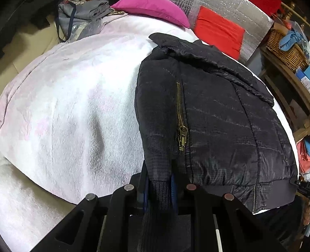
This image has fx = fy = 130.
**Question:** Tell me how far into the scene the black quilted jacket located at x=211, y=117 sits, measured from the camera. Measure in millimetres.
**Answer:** It's roughly 188 mm from the lens.

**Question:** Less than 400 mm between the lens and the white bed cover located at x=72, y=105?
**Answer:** yep

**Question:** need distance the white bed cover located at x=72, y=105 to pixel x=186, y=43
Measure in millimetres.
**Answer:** roughly 342 mm

